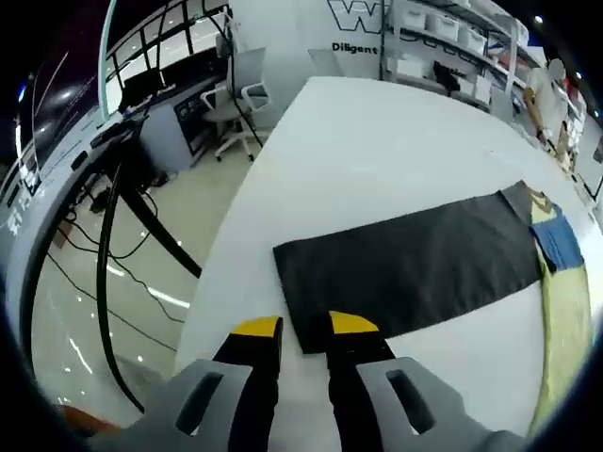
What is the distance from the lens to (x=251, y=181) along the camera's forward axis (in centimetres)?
22.5

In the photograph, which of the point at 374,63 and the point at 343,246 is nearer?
the point at 343,246

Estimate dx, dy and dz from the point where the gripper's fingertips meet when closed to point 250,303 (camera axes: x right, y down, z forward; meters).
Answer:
(-0.039, 0.007, 0.011)

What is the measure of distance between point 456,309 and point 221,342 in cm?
18.1

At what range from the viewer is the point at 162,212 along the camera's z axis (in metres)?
1.327

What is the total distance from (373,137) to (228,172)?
1506 millimetres

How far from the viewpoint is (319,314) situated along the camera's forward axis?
0.419ft

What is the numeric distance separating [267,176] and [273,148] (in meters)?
0.069

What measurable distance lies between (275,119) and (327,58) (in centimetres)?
93.3

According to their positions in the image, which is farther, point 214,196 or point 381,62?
point 381,62

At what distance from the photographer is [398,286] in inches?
5.29

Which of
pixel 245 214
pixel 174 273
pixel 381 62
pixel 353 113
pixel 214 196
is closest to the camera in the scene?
pixel 245 214

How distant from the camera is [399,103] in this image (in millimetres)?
433

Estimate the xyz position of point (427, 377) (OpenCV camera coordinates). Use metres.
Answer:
(0.042, 0.053, 0.044)

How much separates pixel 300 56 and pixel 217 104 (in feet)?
3.391

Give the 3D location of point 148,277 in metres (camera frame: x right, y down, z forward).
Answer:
(-1.029, 0.338, 0.969)

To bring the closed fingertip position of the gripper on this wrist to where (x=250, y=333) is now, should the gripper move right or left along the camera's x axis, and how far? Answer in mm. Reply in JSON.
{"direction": "left", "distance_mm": 25}

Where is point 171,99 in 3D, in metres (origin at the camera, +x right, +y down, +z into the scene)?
(-1.093, -1.027, 1.104)

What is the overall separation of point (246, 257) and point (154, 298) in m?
1.188

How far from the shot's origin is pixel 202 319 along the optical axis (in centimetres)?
12.6

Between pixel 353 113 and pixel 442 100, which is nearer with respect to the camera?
pixel 353 113

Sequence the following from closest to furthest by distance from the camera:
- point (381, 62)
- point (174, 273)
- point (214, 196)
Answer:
point (174, 273) → point (214, 196) → point (381, 62)

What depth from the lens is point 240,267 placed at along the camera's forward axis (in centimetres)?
15.5

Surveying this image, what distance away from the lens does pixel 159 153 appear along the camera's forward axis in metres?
1.427

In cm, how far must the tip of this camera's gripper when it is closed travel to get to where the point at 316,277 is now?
2.6

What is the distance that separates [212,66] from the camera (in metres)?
1.415

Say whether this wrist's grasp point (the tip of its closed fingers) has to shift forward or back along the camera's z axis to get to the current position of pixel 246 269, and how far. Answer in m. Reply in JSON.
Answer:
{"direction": "forward", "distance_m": 0.029}
